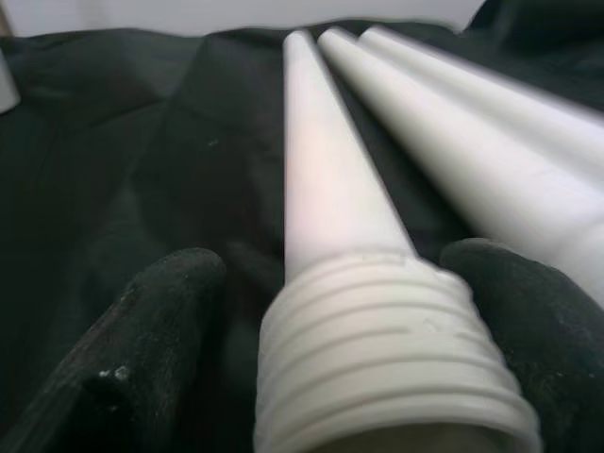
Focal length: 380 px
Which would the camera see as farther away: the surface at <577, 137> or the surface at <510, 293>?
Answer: The farther one is the surface at <577, 137>.
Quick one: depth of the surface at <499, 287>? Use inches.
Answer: Depth: 2.9 in.
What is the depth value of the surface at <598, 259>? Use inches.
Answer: The camera is 3.3 in from the surface at <598, 259>.
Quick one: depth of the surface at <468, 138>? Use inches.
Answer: Its depth is about 5.8 in.
